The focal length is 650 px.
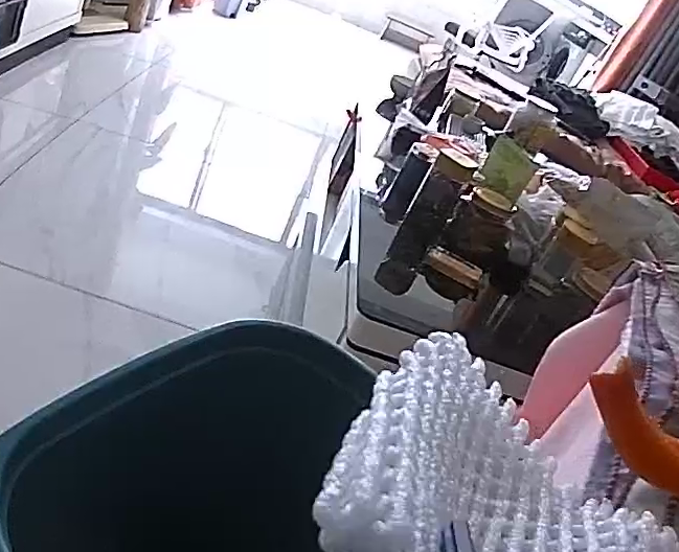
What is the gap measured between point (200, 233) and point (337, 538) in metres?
1.57

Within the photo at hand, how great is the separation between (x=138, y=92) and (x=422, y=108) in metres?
1.16

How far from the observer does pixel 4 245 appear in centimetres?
128.3

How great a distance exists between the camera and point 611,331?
1.664 ft

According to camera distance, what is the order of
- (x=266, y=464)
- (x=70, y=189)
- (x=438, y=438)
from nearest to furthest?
(x=438, y=438) < (x=266, y=464) < (x=70, y=189)

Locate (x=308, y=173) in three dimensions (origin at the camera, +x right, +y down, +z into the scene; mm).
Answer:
(-109, -352, 2177)

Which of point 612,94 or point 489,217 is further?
point 612,94

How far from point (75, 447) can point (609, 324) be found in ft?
1.45

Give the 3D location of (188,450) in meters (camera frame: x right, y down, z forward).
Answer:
(-0.073, 0.080, 0.292)

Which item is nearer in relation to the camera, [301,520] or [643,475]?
[643,475]

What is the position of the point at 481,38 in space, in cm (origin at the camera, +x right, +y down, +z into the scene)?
(83.6, -150.0, 374.3)

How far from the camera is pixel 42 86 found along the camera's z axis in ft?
6.54

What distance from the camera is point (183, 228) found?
1608mm

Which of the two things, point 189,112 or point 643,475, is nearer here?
point 643,475

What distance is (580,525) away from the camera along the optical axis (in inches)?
5.69

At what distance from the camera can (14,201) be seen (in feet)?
4.66

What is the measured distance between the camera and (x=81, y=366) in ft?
3.61

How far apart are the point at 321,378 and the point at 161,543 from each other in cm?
13.1

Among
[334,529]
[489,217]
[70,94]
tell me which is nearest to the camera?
[334,529]

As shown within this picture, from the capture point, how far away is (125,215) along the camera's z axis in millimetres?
1553

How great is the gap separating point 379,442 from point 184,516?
0.23 m

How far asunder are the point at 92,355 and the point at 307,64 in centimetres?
252.7

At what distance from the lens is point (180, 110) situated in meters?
2.22
